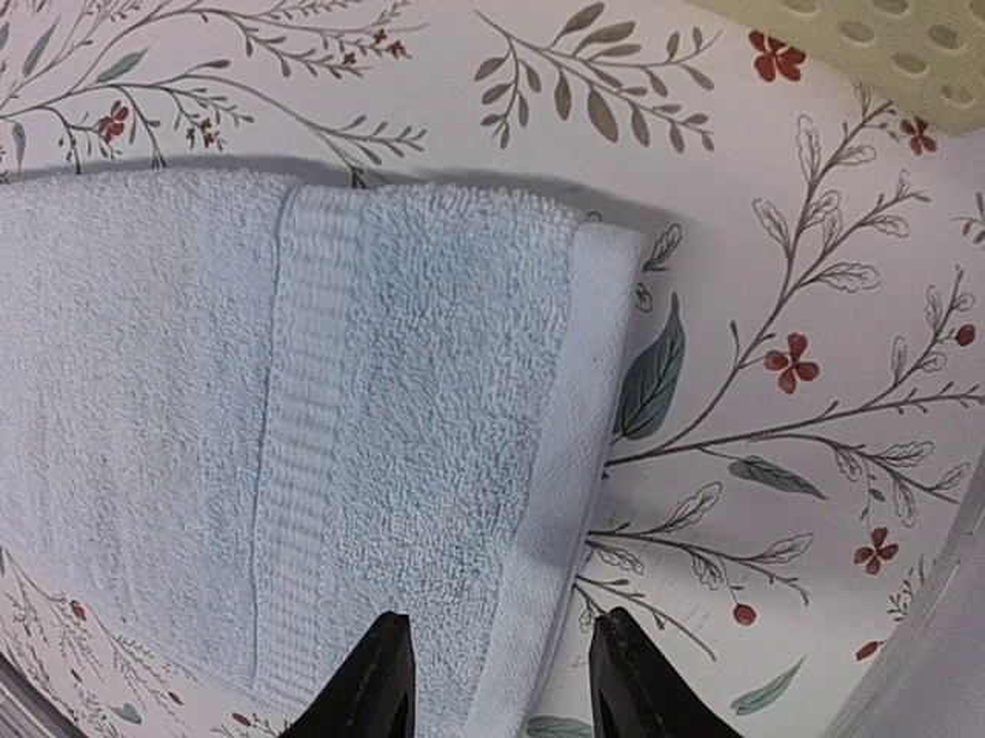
> Which way is the blue cloth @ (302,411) from the fingertips, left or right, and how far?
0.053 m left
> To aim straight at the blue cloth, how far up or down in the gripper frame should the gripper travel?
0.019 m up
> How far ahead of the fingertips, in the direction they point, is the blue cloth?
Roughly 0.055 m
